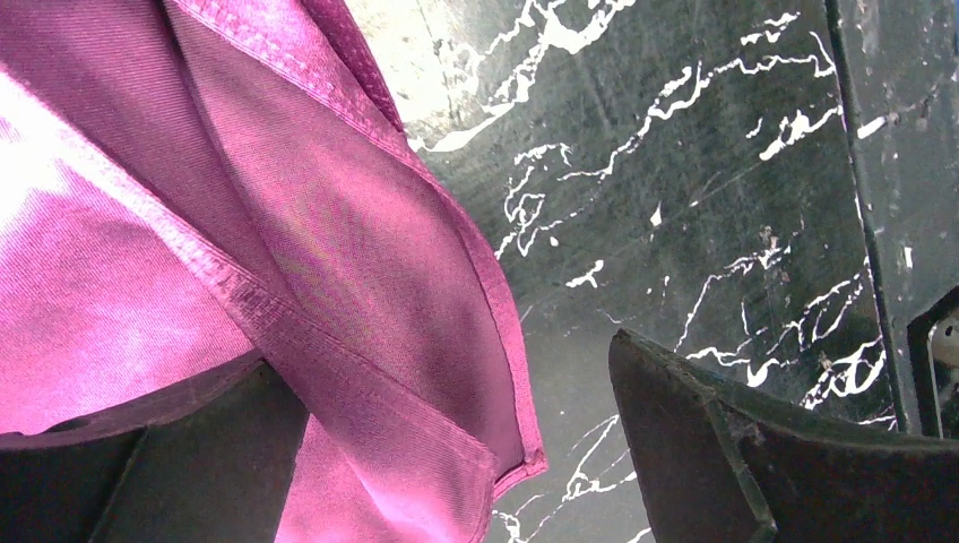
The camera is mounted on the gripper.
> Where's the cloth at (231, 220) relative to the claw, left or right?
left
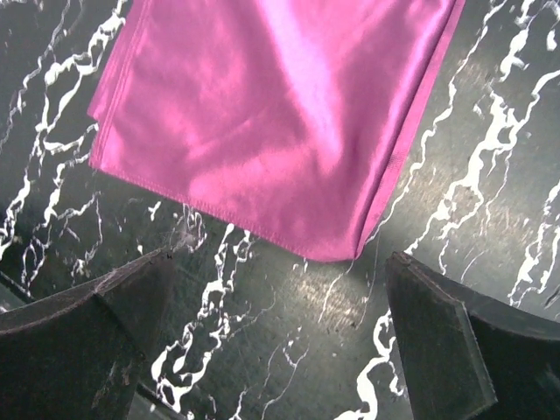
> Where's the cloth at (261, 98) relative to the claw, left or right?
left
